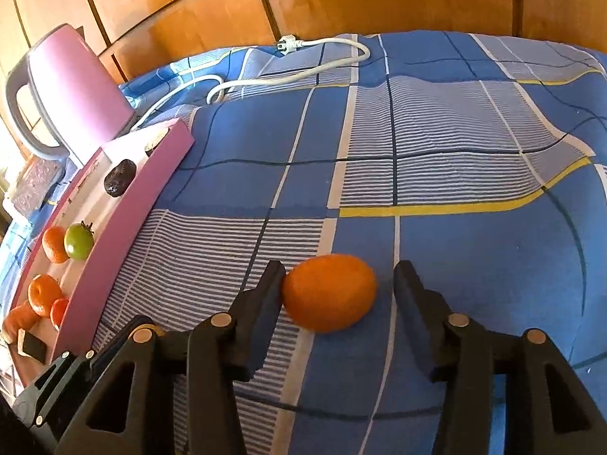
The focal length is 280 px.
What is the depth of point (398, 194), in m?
0.163
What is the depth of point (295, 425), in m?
0.083
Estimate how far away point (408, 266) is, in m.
0.109
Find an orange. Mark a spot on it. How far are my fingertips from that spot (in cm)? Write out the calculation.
Where the fingertips would meet: pixel (341, 268), depth: about 12.9 cm
Orange: pixel (328, 291), depth: about 10.2 cm
Ahead = object depth - fingertip depth = 10.2 - 12.9 = -2.7 cm
Right of the fingertips: about -0.5 cm
Down from the fingertips: about 0.2 cm
Distance = sqrt(ahead^2 + right^2 + down^2) = sqrt((-2.7)^2 + (-0.5)^2 + 0.2^2) = 2.8 cm
